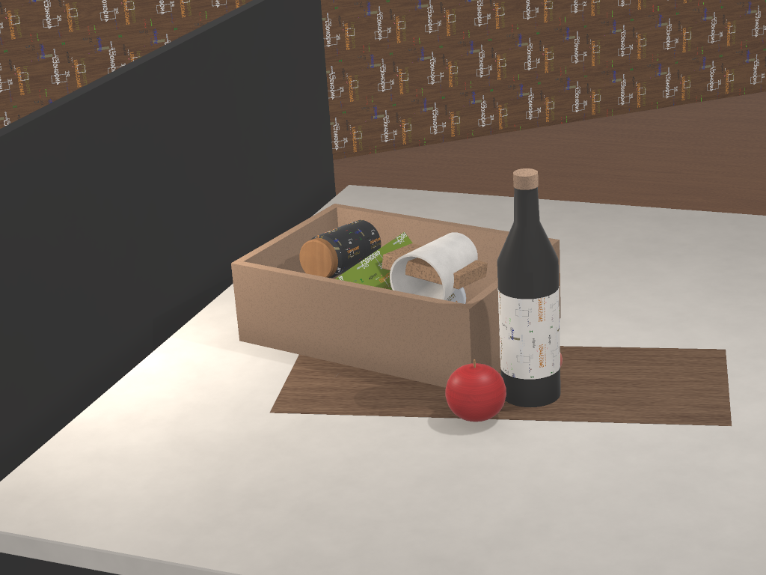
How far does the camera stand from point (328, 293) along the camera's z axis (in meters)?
2.01

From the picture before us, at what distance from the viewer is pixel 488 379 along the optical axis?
1836 millimetres

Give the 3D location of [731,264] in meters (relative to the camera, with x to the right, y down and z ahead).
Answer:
(0.531, -0.035, 2.277)

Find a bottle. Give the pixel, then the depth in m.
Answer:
[529,303], 1.837 m

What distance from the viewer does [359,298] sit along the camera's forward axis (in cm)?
198.2

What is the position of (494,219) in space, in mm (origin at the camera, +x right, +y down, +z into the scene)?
(188, -114, 2516)

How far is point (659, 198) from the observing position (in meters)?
4.60

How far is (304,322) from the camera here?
2.05 metres

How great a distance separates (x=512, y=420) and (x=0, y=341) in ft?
2.10

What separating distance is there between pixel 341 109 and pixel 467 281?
10.264 ft

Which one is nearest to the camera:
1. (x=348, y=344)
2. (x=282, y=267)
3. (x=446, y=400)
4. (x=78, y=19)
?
(x=446, y=400)

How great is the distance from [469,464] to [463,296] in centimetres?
40.5

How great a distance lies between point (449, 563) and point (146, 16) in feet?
11.46

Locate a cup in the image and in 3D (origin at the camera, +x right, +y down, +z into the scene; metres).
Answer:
(442, 260), at (0.080, -0.037, 2.005)

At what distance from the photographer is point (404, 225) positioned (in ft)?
7.26

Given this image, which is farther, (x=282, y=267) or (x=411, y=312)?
(x=282, y=267)

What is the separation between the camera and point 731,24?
543.4 centimetres

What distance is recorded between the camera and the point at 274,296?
2.06 metres

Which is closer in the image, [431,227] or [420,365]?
[420,365]
